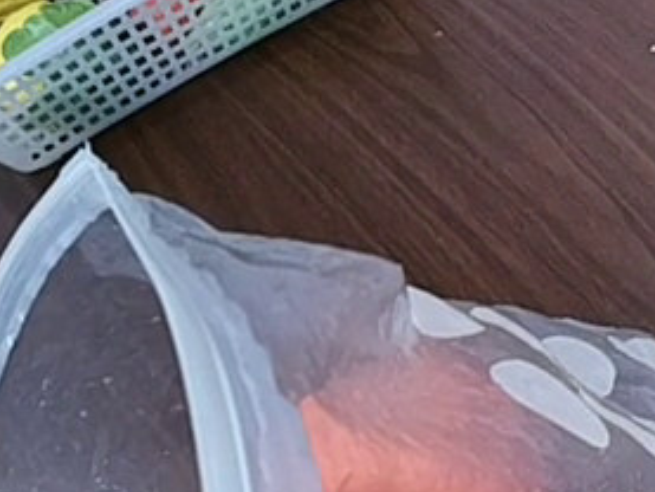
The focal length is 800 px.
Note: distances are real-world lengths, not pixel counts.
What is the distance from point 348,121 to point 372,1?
0.10 metres

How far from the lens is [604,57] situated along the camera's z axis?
417 millimetres

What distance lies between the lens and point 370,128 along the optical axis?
428mm

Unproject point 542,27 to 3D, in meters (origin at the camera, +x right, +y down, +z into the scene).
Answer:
(0.124, -0.125, 0.438)

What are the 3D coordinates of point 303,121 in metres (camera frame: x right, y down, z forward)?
(-0.012, -0.068, 0.441)

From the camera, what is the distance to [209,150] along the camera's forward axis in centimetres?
44.7

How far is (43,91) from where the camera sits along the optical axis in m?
0.41

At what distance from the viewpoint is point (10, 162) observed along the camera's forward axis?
0.45 m

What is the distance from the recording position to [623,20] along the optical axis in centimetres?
42.8

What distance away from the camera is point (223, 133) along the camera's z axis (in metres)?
0.45

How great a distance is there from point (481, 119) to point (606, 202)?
81mm

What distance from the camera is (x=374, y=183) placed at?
40.9 centimetres

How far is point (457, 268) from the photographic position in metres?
0.37

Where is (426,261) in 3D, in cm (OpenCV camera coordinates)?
(4.7, 0.7, 38.0)

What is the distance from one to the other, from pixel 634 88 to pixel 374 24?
0.16 metres

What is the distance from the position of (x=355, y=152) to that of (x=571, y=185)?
11.3cm
